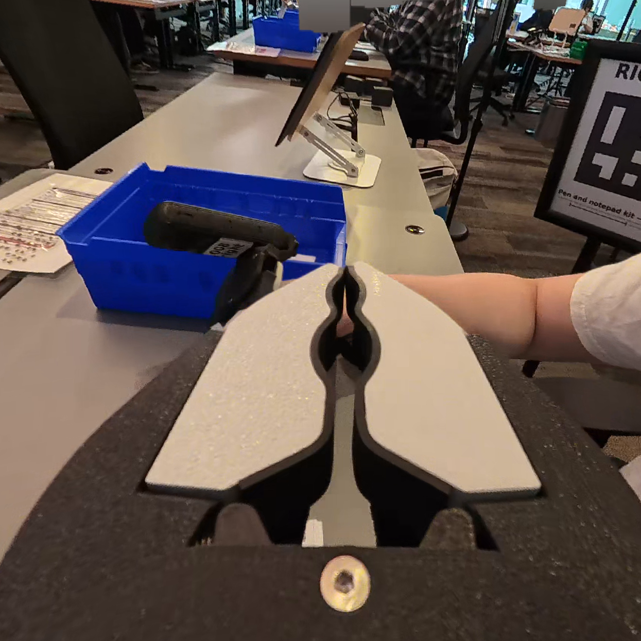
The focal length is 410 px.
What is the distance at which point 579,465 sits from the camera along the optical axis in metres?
0.067

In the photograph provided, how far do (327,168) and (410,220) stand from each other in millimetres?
341

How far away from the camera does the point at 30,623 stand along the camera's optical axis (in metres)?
0.054

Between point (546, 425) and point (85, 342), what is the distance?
18.81 inches

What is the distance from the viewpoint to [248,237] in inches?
13.80

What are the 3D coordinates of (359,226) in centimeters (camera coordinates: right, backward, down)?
(7.2, -71.0, -16.8)

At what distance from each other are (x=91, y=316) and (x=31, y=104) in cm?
86.9

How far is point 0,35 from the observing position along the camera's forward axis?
93.8 cm

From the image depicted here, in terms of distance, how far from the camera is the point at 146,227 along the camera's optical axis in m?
0.322

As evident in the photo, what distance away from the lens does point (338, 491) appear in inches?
13.74

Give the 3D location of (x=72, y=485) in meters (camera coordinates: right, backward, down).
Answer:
(-0.037, -0.068, 0.025)

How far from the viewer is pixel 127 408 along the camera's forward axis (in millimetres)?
80

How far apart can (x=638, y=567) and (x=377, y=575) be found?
0.036 meters

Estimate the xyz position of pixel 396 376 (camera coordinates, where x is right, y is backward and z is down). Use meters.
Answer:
(0.016, -0.085, 0.011)

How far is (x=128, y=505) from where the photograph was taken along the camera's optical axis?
0.065 meters

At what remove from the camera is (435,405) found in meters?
0.078

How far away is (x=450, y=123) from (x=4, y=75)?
411.7cm
